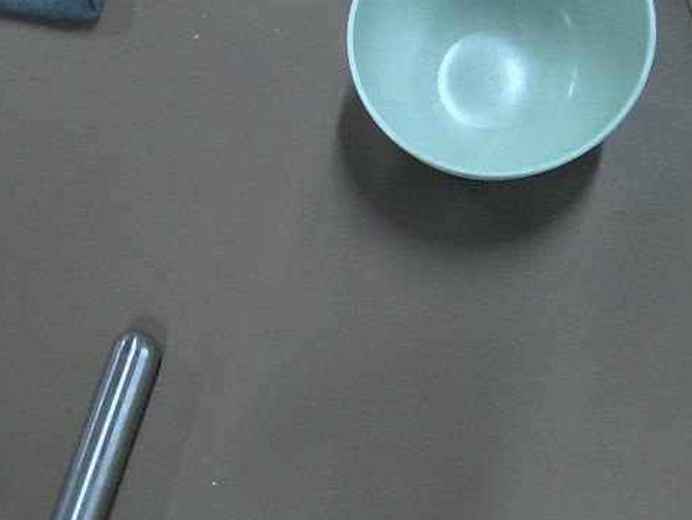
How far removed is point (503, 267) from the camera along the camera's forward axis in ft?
1.087

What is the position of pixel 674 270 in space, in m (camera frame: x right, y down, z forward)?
(0.159, 0.005, 0.318)

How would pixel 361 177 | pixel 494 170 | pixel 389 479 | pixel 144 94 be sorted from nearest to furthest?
pixel 494 170 < pixel 389 479 < pixel 361 177 < pixel 144 94

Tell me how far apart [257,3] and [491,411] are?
25.4 centimetres

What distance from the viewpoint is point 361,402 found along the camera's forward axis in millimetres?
333

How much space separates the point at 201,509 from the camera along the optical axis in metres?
0.338

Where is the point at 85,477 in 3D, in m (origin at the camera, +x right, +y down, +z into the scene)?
(-0.128, 0.107, 0.330)

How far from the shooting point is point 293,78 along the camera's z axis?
14.29 inches

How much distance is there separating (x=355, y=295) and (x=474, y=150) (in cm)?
9.5

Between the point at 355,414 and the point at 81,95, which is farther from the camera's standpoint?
the point at 81,95

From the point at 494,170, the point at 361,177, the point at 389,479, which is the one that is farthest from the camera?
the point at 361,177

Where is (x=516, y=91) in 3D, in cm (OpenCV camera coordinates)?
(8.7, -8.7, 33.8)

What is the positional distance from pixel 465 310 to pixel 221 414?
0.136 metres

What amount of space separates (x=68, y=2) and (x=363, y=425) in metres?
0.286

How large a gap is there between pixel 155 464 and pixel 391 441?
12.2 centimetres

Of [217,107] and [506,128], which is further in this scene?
[217,107]

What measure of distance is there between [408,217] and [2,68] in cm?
25.5

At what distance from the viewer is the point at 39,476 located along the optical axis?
0.354 meters

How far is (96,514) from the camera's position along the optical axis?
33.2 centimetres

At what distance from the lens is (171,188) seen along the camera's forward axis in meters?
0.365

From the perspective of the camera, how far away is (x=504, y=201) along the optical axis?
13.22 inches

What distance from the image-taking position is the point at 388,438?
12.94 inches

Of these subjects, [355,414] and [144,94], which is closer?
[355,414]
